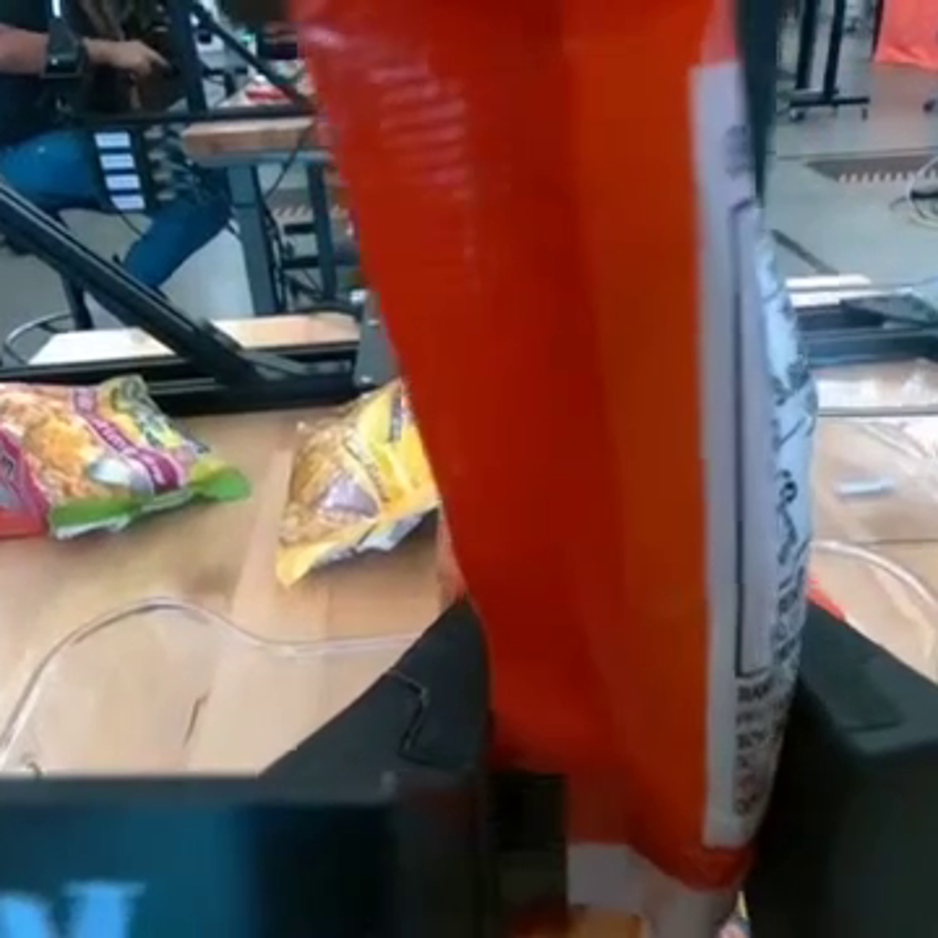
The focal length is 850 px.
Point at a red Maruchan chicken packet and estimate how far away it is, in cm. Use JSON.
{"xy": [538, 115], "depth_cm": 5.1}
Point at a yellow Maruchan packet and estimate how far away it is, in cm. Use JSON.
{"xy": [363, 485], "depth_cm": 41.7}
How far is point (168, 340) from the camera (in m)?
0.56
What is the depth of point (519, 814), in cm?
7.4
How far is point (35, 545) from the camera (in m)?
0.46
